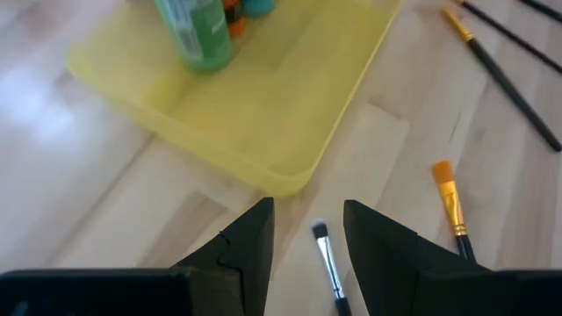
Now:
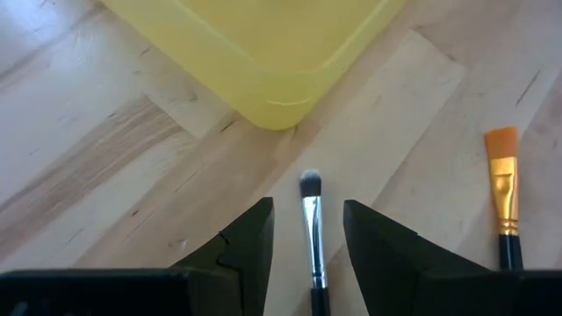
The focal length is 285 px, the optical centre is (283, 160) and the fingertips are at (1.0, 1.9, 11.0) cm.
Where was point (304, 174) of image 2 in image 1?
[314, 223]
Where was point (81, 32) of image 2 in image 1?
[147, 155]
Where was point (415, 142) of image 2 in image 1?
[385, 183]
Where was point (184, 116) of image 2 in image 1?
[226, 199]
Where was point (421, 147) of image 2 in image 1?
[390, 185]
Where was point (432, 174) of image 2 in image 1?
[401, 203]
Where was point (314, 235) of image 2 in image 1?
[329, 263]
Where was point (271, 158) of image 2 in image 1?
[289, 216]
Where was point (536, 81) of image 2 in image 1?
[460, 119]
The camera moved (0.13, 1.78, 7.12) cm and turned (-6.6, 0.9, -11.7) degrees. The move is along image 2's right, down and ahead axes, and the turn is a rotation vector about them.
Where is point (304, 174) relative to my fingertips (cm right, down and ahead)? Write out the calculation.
Same point in image 1: (314, 223)
Lens distortion: small
Without the rotation = (314, 223) rotated by (6.6, -0.9, 11.7) degrees = (299, 194)
Disparity in y = 194 − 174 = 20 px
Pixels from centre = 194 − 160 = 34 px
Depth = (focal length × move down − pixels from centre × move ahead) ÷ disparity = (285 × 1.78 − 34 × 7.12) ÷ 20 = (507.3 − 242.08) ÷ 20 = 265.22 ÷ 20 = 13.3 cm
Right of the camera = (x − centre x) × depth ÷ focal length = (304 − 283) × 13.3 ÷ 285 = 1.0 cm
Down from the camera = (y − centre y) × depth ÷ focal length = (174 − 160) × 13.3 ÷ 285 = 0.7 cm
Offset = (right, down, depth) − fingertips = (1.0, 0.7, 13.3) − (1.0, 1.9, 11.0) = (0.0, -1.2, 2.3) cm
Between the fingers? no
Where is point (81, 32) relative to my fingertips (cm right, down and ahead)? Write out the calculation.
Same point in image 1: (147, 155)
Lens distortion: small
Without the rotation = (147, 155) rotated by (6.6, -0.9, 11.7) degrees = (147, 93)
Disparity in x = 147 − 81 = 66 px
Pixels from centre = 147 − 283 = -136 px
Depth = (focal length × move right − pixels from centre × move ahead) ÷ disparity = (285 × 0.13 − (-136) × 7.12) ÷ 66 = (37.05 − (-968.32)) ÷ 66 = 1005.37 ÷ 66 = 15.2 cm
Right of the camera ≈ -10.9 cm
Down from the camera ≈ -7.0 cm
Offset = (right, down, depth) − fingertips = (-10.9, -7.0, 15.2) − (1.0, 1.9, 11.0) = (-11.9, -8.9, 4.2) cm
Between the fingers? no
